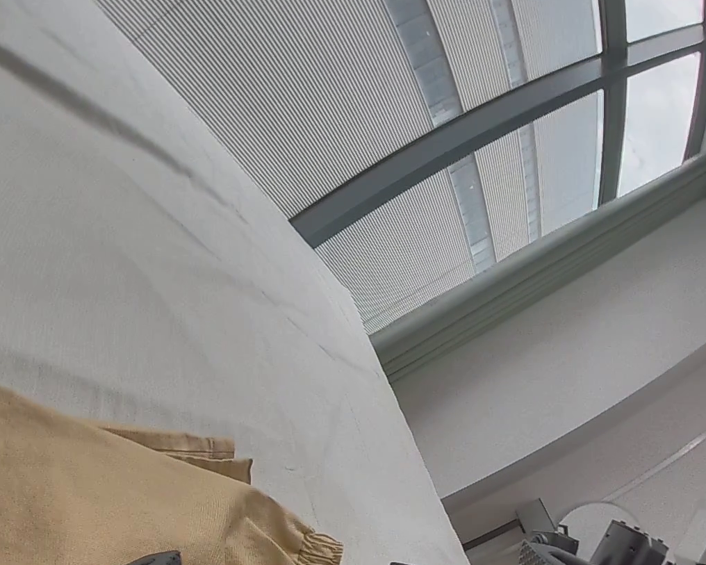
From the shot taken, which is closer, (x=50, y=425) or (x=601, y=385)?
(x=50, y=425)

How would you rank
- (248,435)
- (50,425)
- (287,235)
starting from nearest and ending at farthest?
(50,425) < (248,435) < (287,235)

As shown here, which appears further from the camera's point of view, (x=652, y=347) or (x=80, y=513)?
(x=652, y=347)

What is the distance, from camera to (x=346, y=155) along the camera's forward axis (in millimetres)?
1391

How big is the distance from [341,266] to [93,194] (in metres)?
1.304

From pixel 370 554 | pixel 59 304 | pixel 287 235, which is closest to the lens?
pixel 59 304

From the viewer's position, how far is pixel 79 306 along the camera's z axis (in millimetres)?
219

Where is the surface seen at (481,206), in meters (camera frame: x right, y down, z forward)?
(0.588, -0.365, 1.652)

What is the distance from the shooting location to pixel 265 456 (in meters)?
0.313

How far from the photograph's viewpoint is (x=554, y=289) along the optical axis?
79.19 inches

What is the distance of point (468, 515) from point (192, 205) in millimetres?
2477

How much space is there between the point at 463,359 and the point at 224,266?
1.805 m

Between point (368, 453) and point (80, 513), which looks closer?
point (80, 513)

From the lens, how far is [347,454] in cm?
49.7

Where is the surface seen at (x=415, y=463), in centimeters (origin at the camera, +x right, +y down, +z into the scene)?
(17.7, 48.9, 89.4)

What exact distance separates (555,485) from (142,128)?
2.691 m

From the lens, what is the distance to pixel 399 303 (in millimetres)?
1885

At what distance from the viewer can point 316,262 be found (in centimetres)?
131.7

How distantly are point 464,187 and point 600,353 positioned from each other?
118.6 cm

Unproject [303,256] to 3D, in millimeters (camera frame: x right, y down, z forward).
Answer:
(-154, -85, 1136)

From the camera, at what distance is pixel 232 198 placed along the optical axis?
2.534 ft

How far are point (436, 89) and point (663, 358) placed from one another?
1766 mm

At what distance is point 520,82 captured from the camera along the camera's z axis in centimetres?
139.7
